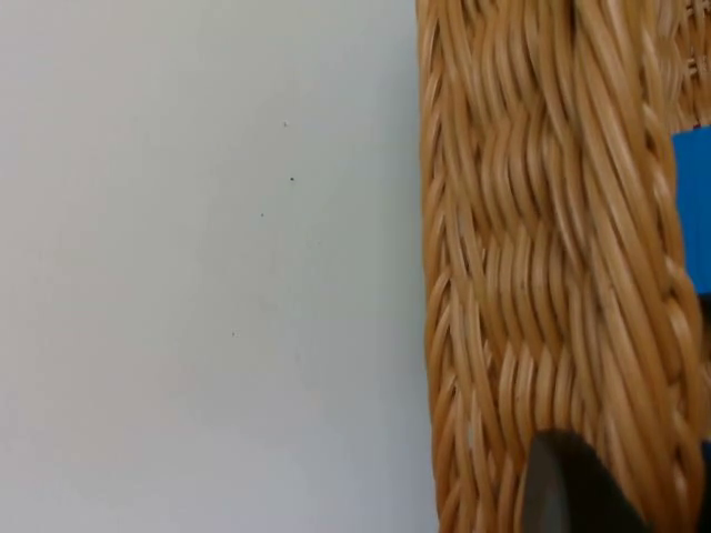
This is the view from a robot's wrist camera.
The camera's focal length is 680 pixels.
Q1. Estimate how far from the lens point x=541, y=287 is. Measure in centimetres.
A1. 12.8 cm, roughly.

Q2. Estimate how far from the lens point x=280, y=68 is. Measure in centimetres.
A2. 30.0 cm, roughly.

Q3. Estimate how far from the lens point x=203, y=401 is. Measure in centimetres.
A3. 27.4 cm, roughly.

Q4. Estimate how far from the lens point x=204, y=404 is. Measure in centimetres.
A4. 27.5 cm, roughly.

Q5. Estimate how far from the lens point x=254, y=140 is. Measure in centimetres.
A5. 29.2 cm, roughly.

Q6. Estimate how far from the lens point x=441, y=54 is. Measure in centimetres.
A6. 16.4 cm, roughly.

